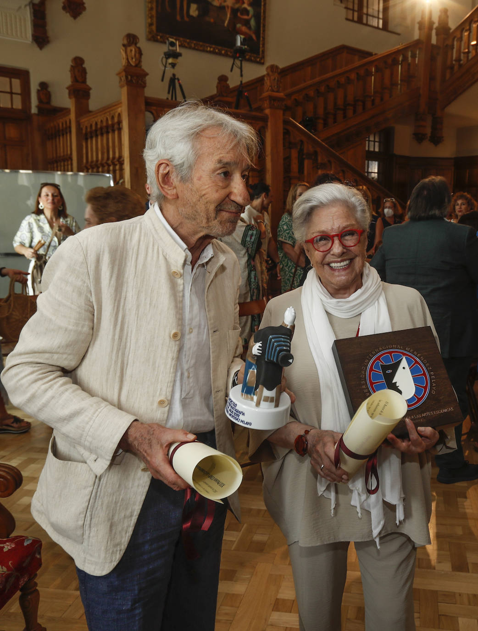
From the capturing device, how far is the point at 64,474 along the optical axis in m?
1.25

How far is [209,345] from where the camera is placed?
1381mm

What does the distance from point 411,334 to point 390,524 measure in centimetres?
56

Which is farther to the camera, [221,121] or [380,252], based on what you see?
[380,252]

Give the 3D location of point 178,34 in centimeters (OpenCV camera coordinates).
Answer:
(-110, -512, 977)

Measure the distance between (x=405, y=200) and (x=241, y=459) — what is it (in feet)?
35.9

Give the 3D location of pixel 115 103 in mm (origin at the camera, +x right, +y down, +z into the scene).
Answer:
(-1396, -2405, 6070)

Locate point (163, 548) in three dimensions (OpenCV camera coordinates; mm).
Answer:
(-187, 577, 1326)

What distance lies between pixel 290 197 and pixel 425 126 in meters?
7.92

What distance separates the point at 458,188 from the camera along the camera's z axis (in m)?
13.1

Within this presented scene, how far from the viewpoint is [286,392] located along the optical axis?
1.30m

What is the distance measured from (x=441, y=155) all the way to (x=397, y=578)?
13.1m

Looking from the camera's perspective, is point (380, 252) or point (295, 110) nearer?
point (380, 252)

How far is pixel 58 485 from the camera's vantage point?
1264 millimetres

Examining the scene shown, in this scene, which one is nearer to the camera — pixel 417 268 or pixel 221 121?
pixel 221 121

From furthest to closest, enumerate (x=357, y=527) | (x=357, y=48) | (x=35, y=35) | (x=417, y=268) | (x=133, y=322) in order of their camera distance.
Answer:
1. (x=357, y=48)
2. (x=35, y=35)
3. (x=417, y=268)
4. (x=357, y=527)
5. (x=133, y=322)

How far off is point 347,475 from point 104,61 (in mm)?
9386

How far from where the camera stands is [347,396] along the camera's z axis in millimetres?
1464

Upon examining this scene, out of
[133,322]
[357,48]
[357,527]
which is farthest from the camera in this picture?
[357,48]

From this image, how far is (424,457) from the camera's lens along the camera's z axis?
1.64 meters

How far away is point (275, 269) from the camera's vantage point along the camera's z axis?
242 inches

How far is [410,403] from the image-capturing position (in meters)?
1.46

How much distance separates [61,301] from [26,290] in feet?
13.5
